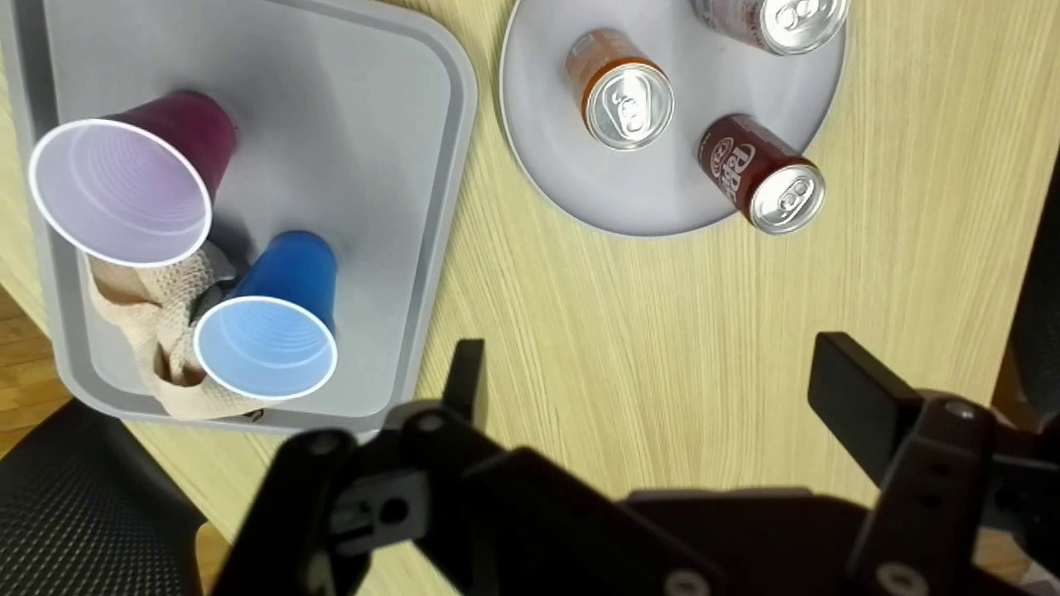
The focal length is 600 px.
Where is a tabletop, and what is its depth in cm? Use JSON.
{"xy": [595, 331], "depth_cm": 59.6}
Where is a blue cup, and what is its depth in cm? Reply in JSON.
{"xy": [273, 322], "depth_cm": 47.8}
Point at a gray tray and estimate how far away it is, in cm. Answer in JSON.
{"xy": [381, 149], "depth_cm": 46.9}
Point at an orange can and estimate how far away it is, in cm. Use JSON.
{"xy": [625, 100], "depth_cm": 36.7}
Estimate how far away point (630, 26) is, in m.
0.44
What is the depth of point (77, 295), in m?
0.50
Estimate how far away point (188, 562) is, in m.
0.97
